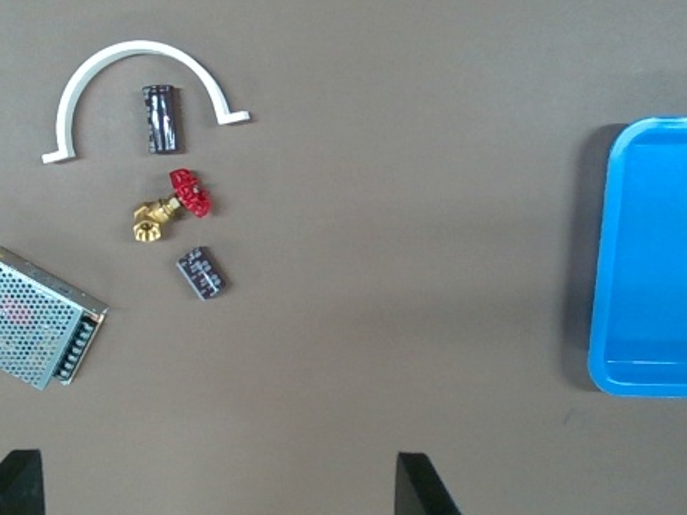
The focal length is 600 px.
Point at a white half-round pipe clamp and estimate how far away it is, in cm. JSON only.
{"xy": [99, 60], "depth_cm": 55.5}
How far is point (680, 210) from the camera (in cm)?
56.9
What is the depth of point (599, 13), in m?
0.545
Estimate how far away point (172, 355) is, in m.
0.622
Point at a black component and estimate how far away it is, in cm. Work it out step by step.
Pixel: (161, 97)
Edges: (158, 84), (165, 153)
Size in the image = √((165 − 158)² + (153 − 84)²) = 69 px
Real size ≈ 6.4 cm
Depth = focal length × real size ÷ size in the image = 600 × 6.4 ÷ 69 = 55.7 cm
